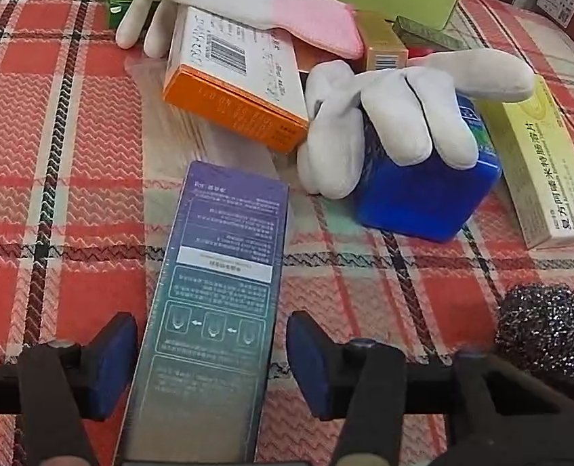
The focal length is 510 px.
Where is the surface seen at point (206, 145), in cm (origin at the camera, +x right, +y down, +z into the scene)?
(-3.9, -4.3, 24.1)

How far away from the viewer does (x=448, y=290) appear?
22.7cm

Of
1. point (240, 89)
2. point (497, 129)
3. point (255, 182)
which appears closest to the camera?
point (255, 182)

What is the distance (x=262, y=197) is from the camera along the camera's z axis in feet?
0.61

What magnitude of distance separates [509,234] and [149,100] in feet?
0.70

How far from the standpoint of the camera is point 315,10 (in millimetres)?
284

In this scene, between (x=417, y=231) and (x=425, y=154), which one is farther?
(x=417, y=231)

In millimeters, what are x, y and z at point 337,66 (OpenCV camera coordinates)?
(29, -92, 269)

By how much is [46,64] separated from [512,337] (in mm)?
279

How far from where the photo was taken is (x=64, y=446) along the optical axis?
6.4 cm

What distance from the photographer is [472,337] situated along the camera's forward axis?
0.21m

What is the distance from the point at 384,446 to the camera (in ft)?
0.23

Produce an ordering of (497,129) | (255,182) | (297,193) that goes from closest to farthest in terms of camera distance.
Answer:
(255,182)
(297,193)
(497,129)

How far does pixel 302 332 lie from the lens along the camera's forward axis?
129 millimetres

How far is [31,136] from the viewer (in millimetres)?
217

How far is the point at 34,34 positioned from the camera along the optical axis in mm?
266

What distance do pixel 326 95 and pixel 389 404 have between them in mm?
191

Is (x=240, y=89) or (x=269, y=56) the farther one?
(x=269, y=56)

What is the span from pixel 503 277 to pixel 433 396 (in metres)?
0.17

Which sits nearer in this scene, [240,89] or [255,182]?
[255,182]

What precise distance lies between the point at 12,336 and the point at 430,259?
0.18 m

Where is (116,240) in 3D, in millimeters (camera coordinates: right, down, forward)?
(-68, 4, 193)

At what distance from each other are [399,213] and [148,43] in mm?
169
